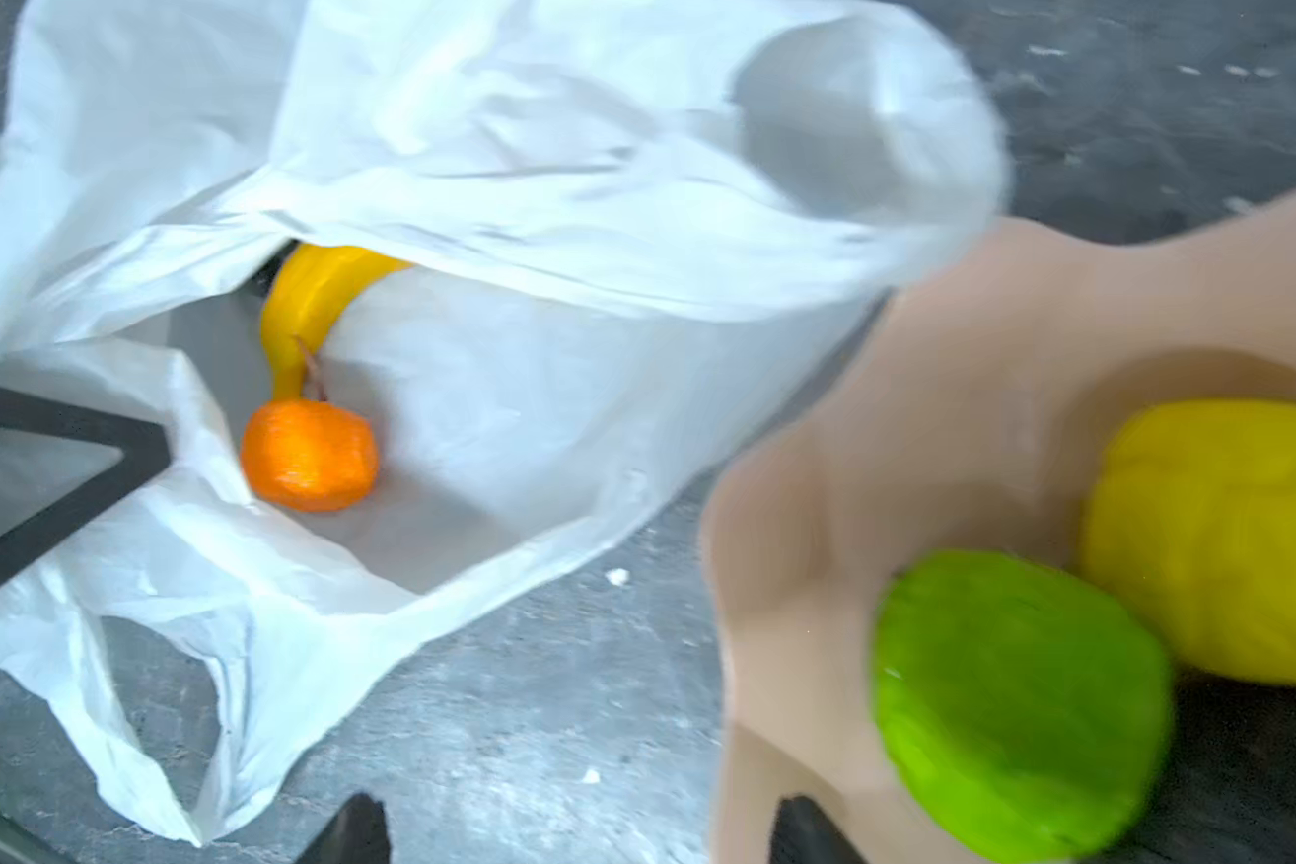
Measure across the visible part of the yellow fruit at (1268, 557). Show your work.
Actual size ~ 6.6 cm
Edge pixels: (1255, 681), (1285, 401)
Apparent size = sqrt((1285 - 1255)**2 + (681 - 401)**2) = 282 px
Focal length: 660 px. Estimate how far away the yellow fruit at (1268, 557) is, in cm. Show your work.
Depth = focal length * actual size / apparent size = 660 * 6.6 / 282 = 15.4 cm
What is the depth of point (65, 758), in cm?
33.4
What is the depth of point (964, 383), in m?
0.206
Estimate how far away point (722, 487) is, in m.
0.192
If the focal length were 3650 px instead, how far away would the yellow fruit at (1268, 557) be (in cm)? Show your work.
Depth = focal length * actual size / apparent size = 3650 * 6.6 / 282 = 85.4 cm
